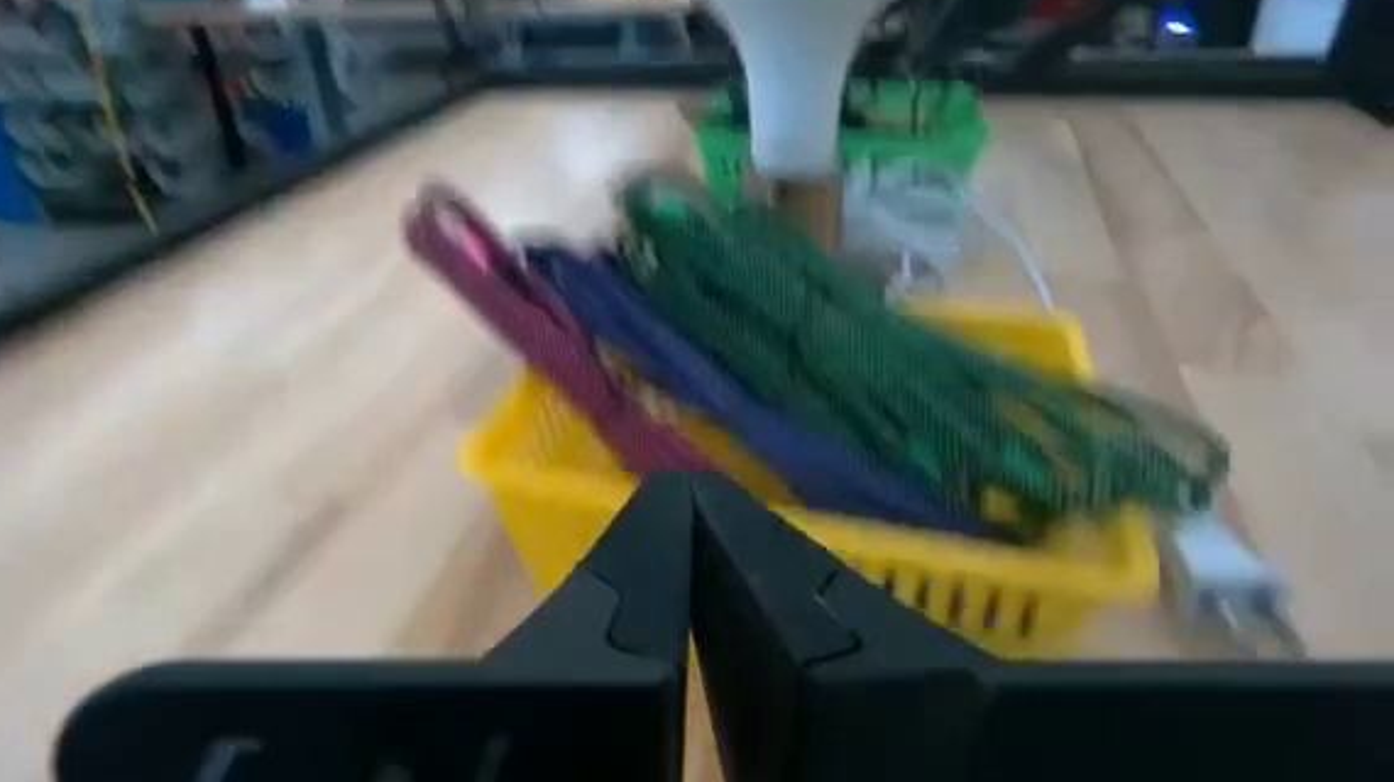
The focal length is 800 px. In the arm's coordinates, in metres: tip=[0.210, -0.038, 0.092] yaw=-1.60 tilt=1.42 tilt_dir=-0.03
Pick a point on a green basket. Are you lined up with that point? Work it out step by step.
Green basket: pixel (945, 106)
Going straight down, the gripper lands: below the image
Gap right in the image ≈ 0.180 m
Gap up in the image ≈ 0.388 m
Image right, in the arm's axes = (cos(yaw), sin(yaw)) = (cos(-1.60), sin(-1.60)) = (-0.029, -1.000)
Image up, in the arm's axes = (-sin(yaw), cos(yaw)) = (1.000, -0.029)
Move = gap right × image right + gap up × image up = 0.180 × (-0.029, -1.000) + 0.388 × (1.000, -0.029) = (0.383, -0.191) m
New position = tip + move = (0.210, -0.038) + (0.383, -0.191) = (0.593, -0.229) m
Distance to move = √(0.383² + (-0.191)²) = 0.428 m
Lined up (within 0.02 m)? 0.428 ≥ 0.02, so no
